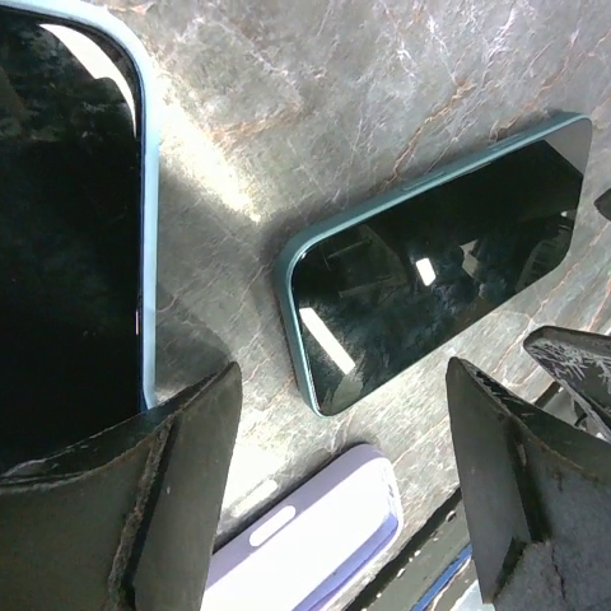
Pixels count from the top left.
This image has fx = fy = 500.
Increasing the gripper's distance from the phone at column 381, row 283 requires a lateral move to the left.
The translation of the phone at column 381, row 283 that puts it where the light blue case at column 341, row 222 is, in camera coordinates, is 1.2 centimetres left, 1.6 centimetres up and 1.8 centimetres back.
